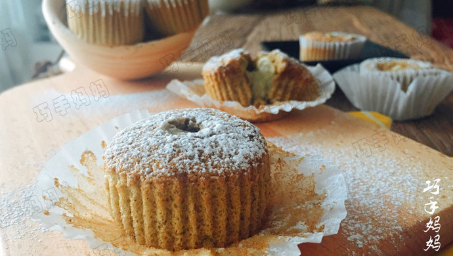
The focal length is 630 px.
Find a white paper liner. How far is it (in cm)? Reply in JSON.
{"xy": [252, 111], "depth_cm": 39.5}
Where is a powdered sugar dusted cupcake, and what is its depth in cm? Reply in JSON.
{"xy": [397, 69], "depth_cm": 45.1}
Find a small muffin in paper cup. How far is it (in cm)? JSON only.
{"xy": [257, 86], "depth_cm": 42.1}
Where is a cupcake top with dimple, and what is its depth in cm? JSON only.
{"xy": [185, 145], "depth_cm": 29.2}
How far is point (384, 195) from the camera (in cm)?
32.6
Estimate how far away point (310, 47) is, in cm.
53.8
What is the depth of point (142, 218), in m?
0.290
